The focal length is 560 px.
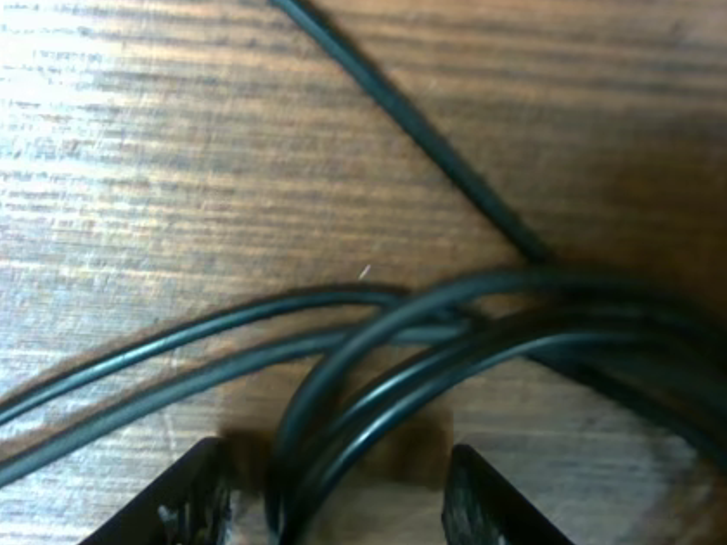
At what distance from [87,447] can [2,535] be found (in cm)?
2.6

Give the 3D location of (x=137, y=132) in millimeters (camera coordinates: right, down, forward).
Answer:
(-34, -21, 84)

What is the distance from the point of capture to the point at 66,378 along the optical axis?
0.298 ft

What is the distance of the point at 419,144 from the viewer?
0.086 metres

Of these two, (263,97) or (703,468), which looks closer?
(263,97)

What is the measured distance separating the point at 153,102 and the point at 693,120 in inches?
3.26

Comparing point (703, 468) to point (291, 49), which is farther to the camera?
point (703, 468)

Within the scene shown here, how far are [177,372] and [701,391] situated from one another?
0.085m

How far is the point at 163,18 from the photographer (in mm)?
80

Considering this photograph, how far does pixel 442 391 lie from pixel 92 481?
0.064 meters

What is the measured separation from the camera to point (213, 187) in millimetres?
87

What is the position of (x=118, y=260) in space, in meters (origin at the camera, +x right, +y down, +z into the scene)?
(-0.039, -0.002, 0.089)

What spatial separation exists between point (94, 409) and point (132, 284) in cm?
2.4

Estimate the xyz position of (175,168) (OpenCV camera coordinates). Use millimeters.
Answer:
(-29, -16, 86)

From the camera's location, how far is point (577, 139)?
0.088 m

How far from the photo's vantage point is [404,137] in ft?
0.284

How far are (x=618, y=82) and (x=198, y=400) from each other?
85 millimetres

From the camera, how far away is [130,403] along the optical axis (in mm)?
92

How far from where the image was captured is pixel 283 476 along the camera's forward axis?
0.315 ft

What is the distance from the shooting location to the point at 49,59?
0.264 ft
